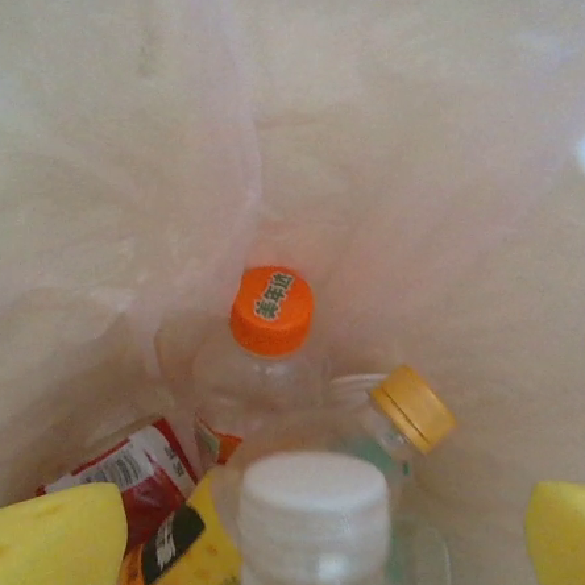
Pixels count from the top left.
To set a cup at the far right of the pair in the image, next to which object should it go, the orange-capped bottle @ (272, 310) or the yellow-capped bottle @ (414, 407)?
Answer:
the yellow-capped bottle
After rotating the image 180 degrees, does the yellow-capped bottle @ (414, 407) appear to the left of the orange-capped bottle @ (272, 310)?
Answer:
yes
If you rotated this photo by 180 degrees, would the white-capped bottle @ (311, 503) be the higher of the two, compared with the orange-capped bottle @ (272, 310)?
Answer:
yes
